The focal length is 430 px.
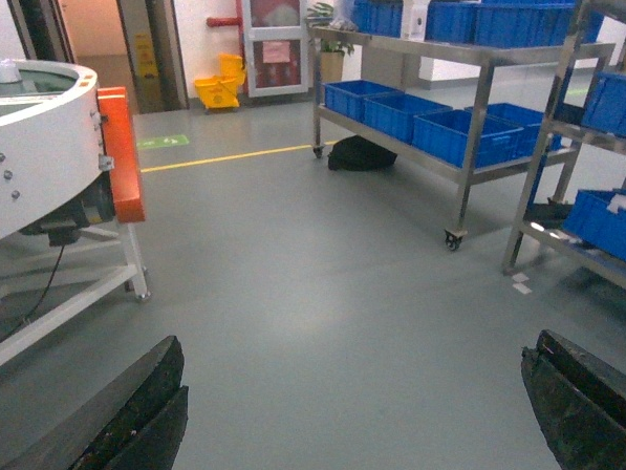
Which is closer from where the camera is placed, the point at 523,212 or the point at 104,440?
the point at 104,440

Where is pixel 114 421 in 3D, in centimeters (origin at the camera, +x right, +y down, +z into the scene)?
(-3.5, 3.3, 7.5)

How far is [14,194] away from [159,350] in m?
1.10

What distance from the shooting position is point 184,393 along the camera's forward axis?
0.420 ft

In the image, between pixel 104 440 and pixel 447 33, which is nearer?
pixel 104 440

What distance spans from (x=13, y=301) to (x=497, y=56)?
6.767ft

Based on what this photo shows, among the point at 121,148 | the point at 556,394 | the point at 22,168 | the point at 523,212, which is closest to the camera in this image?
the point at 556,394

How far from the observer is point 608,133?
1395mm

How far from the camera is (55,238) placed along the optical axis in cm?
135.1

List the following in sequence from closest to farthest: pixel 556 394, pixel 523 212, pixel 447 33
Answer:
1. pixel 556 394
2. pixel 523 212
3. pixel 447 33

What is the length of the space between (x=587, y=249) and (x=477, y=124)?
25.74 inches

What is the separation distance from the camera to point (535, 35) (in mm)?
1743

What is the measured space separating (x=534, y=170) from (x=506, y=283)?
48.7 centimetres

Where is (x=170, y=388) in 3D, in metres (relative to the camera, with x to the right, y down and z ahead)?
(-0.032, 0.034, 0.095)

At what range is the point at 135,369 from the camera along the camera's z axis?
0.277ft

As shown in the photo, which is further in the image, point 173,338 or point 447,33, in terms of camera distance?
point 447,33

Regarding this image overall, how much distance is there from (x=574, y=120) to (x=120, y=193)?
1579mm

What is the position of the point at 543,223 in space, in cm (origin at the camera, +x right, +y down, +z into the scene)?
(98.2, -4.6, 178.8)

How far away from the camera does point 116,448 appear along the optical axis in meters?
0.08

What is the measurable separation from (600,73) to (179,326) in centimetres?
168.2

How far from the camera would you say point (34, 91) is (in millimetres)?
1458

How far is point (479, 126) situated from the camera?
68.24 inches

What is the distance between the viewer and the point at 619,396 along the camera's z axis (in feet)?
0.24
